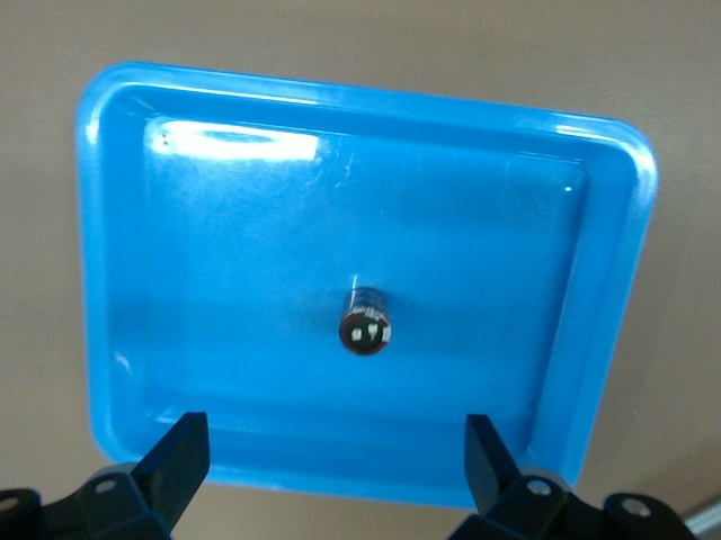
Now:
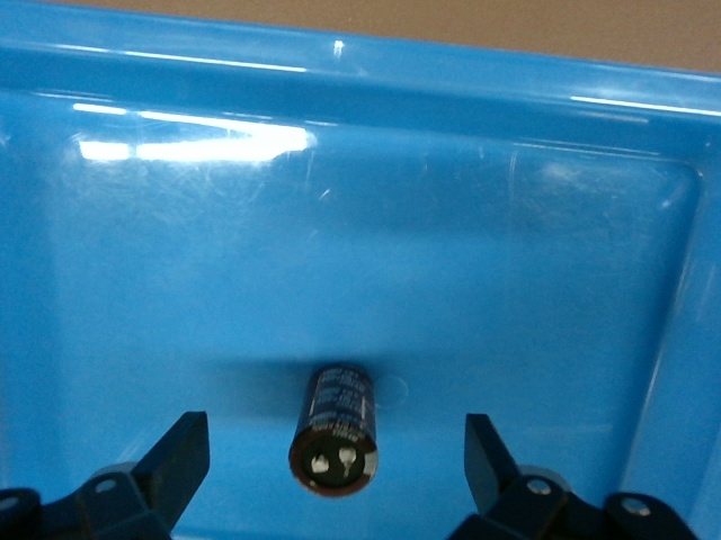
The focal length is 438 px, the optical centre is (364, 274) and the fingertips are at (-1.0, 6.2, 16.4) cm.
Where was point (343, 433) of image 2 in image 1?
[371, 314]
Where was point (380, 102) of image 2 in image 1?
[393, 125]
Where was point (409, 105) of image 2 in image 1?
[411, 127]
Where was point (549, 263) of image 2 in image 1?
[496, 226]
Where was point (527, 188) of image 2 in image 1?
[484, 178]
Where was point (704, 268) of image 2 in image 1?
[593, 229]
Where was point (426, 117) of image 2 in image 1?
[421, 134]
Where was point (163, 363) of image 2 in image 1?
[253, 286]
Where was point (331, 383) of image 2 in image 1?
[362, 294]
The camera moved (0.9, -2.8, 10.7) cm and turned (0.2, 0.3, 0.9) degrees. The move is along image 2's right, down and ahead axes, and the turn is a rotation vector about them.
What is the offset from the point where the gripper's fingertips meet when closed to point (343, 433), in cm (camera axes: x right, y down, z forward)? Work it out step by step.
Match in image 1: (371, 314)
Lens distortion: small
Corrected for the turn = (371, 314) rotated by (-0.2, -0.3, -0.9) degrees = (369, 315)
Disparity in y = 315 − 433 = -118 px
Pixels from centre = 315 − 274 = 41 px
Depth = (focal length × move down − pixels from centre × move ahead) ÷ disparity = (438 × (-2.8) − 41 × 10.7) ÷ (-118) = (-1226.4 − 438.7) ÷ (-118) = -1665.1 ÷ (-118) = 14.1 cm
Right of the camera = (x − centre x) × depth ÷ focal length = (343 − 364) × 14.1 ÷ 438 = -0.7 cm
Down from the camera = (y − centre y) × depth ÷ focal length = (433 − 274) × 14.1 ÷ 438 = 5.1 cm
Offset = (right, down, depth) − fingertips = (-0.7, 5.1, 14.1) − (-1.0, 6.2, 16.4) = (0.3, -1.1, -2.3) cm
Would closing now pinch that exact spot? maybe
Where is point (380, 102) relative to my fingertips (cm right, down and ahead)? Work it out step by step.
Match in image 1: (393, 125)
Lens distortion: small
Corrected for the turn = (393, 125) rotated by (-0.2, -0.3, -0.9) degrees = (388, 126)
Disparity in y = 126 − 102 = 24 px
Pixels from centre = 126 − 274 = -148 px
Depth = (focal length × move down − pixels from centre × move ahead) ÷ disparity = (438 × (-2.8) − (-148) × 10.7) ÷ 24 = (-1226.4 − (-1583.6)) ÷ 24 = 357.2 ÷ 24 = 14.9 cm
Right of the camera = (x − centre x) × depth ÷ focal length = (380 − 364) × 14.9 ÷ 438 = 0.5 cm
Down from the camera = (y − centre y) × depth ÷ focal length = (102 − 274) × 14.9 ÷ 438 = -5.9 cm
Offset = (right, down, depth) − fingertips = (0.5, -5.9, 14.9) − (-1.0, 6.2, 16.4) = (1.5, -12.1, -1.5) cm
Would closing now pinch that exact spot? no
